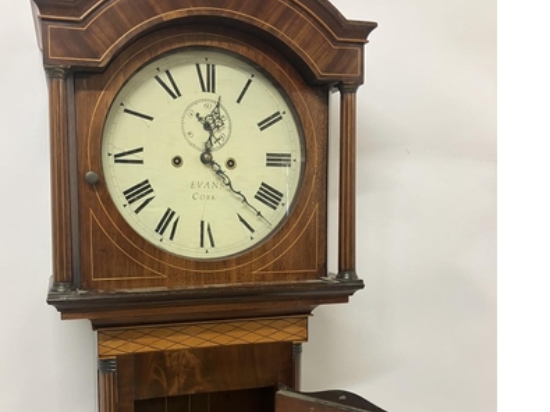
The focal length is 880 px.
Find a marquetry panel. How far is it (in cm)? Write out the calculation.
Position in the image: (201, 336)
Edges: (98, 344), (307, 327)
Apparent size = sqrt((307 - 98)**2 + (344 - 327)**2) = 210 px
Actual size ~ 33.2 cm
Depth = focal length * actual size / apparent size = 880 * 33.2 / 210 = 139.1 cm
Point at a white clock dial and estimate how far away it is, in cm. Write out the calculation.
Position in the image: (202, 153)
Edges: (171, 53), (233, 254)
Apparent size = sqrt((233 - 171)**2 + (254 - 53)**2) = 210 px
Actual size ~ 32.9 cm
Depth = focal length * actual size / apparent size = 880 * 32.9 / 210 = 137.9 cm
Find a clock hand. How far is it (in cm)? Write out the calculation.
Position in the image: (227, 181)
Edges: (202, 152), (268, 224)
Apparent size = sqrt((268 - 202)**2 + (224 - 152)**2) = 98 px
Actual size ~ 15.3 cm
Depth = focal length * actual size / apparent size = 880 * 15.3 / 98 = 137.4 cm
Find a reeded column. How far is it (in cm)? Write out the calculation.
Position in the image: (60, 177)
Edges: (57, 68), (63, 288)
Apparent size = sqrt((63 - 57)**2 + (288 - 68)**2) = 220 px
Actual size ~ 32.2 cm
Depth = focal length * actual size / apparent size = 880 * 32.2 / 220 = 128.8 cm
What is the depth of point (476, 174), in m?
1.829
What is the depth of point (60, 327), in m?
1.592
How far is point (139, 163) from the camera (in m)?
1.356
